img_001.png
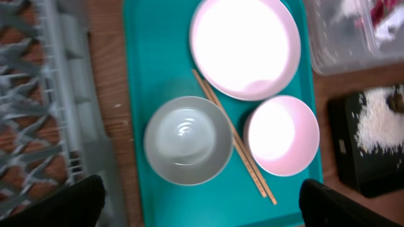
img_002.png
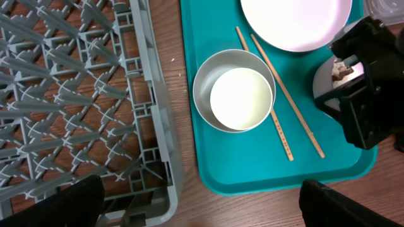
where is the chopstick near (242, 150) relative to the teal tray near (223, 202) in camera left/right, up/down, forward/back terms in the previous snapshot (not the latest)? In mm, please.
right: 30mm / up: 84mm / forward: 5mm

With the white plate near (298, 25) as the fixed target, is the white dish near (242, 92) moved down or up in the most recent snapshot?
up

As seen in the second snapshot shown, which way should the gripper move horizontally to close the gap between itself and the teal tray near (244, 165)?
right

